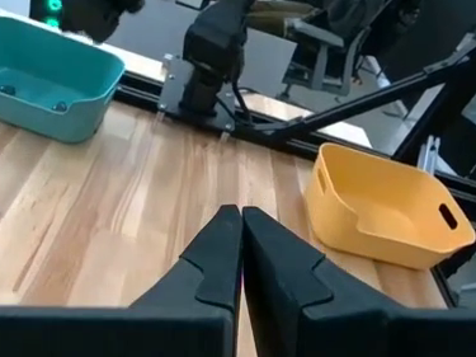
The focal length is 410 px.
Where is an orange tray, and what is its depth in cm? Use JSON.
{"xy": [386, 215], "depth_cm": 62.8}
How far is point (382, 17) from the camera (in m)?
2.055
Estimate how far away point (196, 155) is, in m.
0.606
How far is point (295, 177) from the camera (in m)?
0.643
